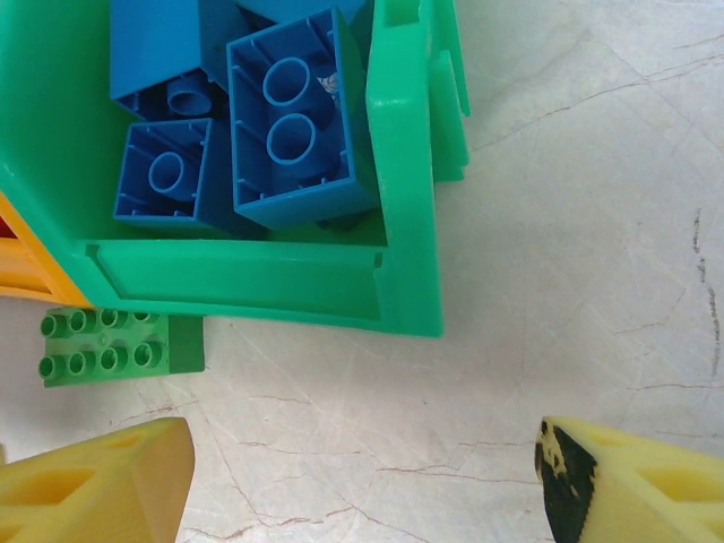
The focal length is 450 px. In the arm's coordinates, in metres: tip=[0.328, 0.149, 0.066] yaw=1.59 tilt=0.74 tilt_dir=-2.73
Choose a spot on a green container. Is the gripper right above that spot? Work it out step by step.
Green container: at (370, 277)
Where the gripper would land: (418, 414)
Error right in the picture ~ -0.001 m
Error up in the picture ~ 0.037 m
Picture right, in the arm's axes = (cos(yaw), sin(yaw)) = (cos(1.59), sin(1.59)) = (-0.019, 1.000)
Picture up, in the arm's axes = (-sin(yaw), cos(yaw)) = (-1.000, -0.019)
Move = error right * picture right + error up * picture up = -0.001 * (-0.019, 1.000) + 0.037 * (-1.000, -0.019) = (-0.037, -0.002) m
Goal = tip + move = (0.328, 0.149) + (-0.037, -0.002) = (0.291, 0.147) m
Length of the move = sqrt((-0.037)**2 + (-0.002)**2) = 0.037 m
Lined up (within 0.02 m)? 0.037 >= 0.02, so no
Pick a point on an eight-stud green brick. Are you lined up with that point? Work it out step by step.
Eight-stud green brick: at (94, 345)
Where the gripper would land: (418, 414)
Error right in the picture ~ -0.122 m
Error up in the picture ~ 0.024 m
Picture right, in the arm's axes = (cos(yaw), sin(yaw)) = (cos(1.59), sin(1.59)) = (-0.019, 1.000)
Picture up, in the arm's axes = (-sin(yaw), cos(yaw)) = (-1.000, -0.019)
Move = error right * picture right + error up * picture up = -0.122 * (-0.019, 1.000) + 0.024 * (-1.000, -0.019) = (-0.022, -0.122) m
Goal = tip + move = (0.328, 0.149) + (-0.022, -0.122) = (0.306, 0.027) m
Length of the move = sqrt((-0.022)**2 + (-0.122)**2) = 0.124 m
Lined up (within 0.02 m)? 0.124 >= 0.02, so no
